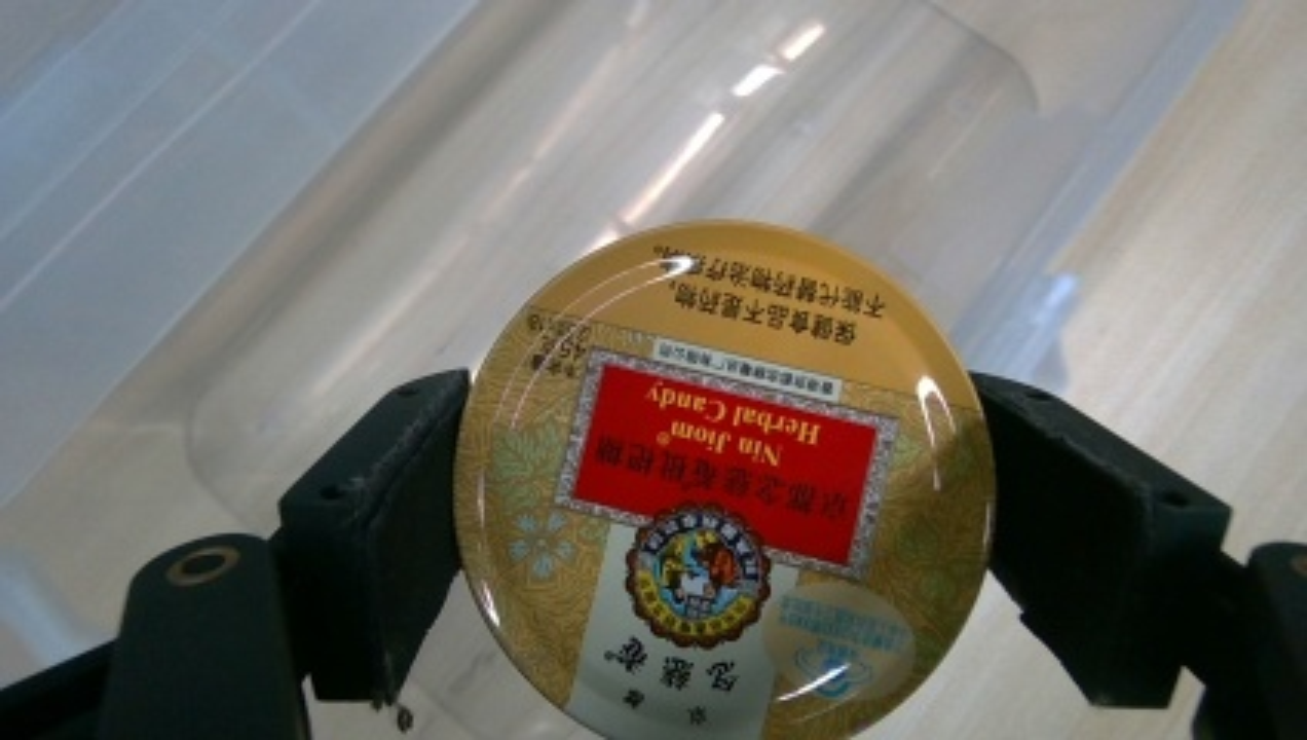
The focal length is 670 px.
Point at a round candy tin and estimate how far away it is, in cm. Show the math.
Pixel: (722, 497)
Edges: (457, 479), (991, 479)
Size in the image = 991 - 457 = 534 px
Physical size ≈ 6.5 cm
Depth = focal length × physical size / size in the image = 670 × 6.5 / 534 = 8.2 cm
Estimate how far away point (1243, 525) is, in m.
0.221
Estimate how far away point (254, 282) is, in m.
0.242
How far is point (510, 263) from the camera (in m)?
0.241
